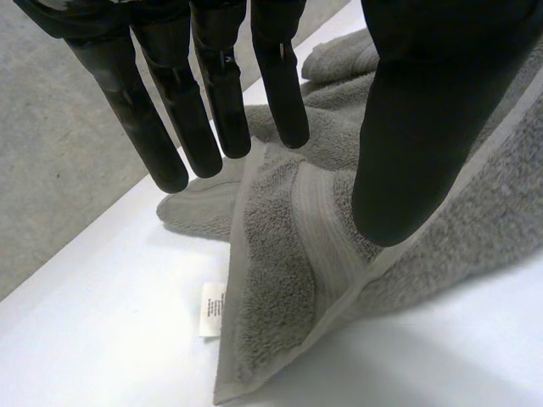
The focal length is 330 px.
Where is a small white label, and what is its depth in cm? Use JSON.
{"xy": [213, 309], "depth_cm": 37.3}
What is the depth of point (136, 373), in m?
0.355
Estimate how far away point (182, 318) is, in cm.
38.5
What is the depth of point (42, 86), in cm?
55.0
